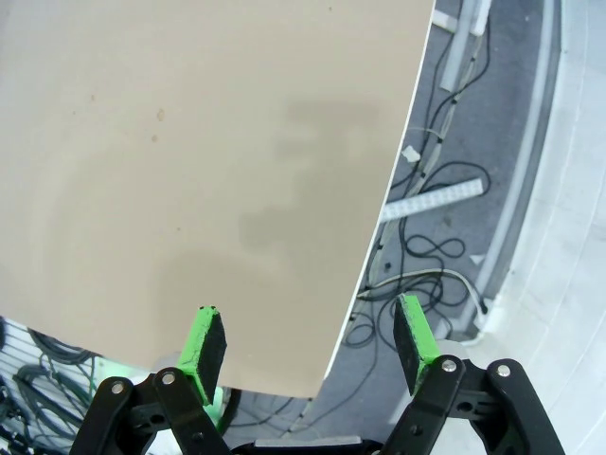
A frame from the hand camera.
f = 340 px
### Quick one: the spot at [136, 194] nearer the lens than the spot at [255, 402]?
Yes

### Tell me the distance from the camera to the spot at [563, 138]. (in millimetres)
1120 millimeters

### Please determine how far apart the spot at [136, 194] and the spot at [548, 62] are. (in millimetres)
1680 millimeters

### What's the camera's distance to the spot at [548, 62]? (in millimetres)
1123 millimeters

### how far away is the spot at [235, 267] from the camera in this shot
(in millimetres)
342 millimeters

### What is the depth value of the spot at [289, 389]? (in millimetres)
404 millimeters

### In this photo, does the spot at [493, 305] lie less than 3000 millimeters from the point the shot was taken from?
Yes

